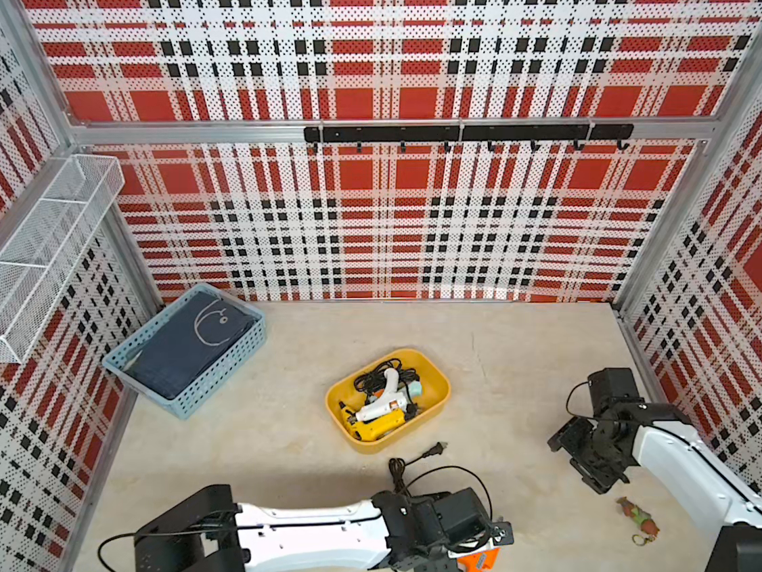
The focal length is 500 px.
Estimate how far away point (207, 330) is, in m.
1.085
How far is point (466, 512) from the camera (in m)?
0.606
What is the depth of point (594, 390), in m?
0.742
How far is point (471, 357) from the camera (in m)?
1.148
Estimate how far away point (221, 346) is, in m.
1.045
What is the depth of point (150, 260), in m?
1.183
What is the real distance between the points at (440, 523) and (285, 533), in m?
0.220
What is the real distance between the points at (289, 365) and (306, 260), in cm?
26.5
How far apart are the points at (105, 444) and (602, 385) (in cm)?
97.0
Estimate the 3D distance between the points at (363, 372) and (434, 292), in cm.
36.7
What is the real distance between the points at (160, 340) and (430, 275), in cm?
65.7
